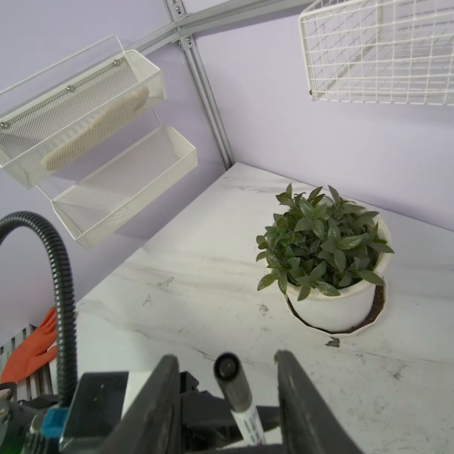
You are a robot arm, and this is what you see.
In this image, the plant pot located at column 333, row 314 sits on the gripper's right.
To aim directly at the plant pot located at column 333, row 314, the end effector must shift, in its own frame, down.
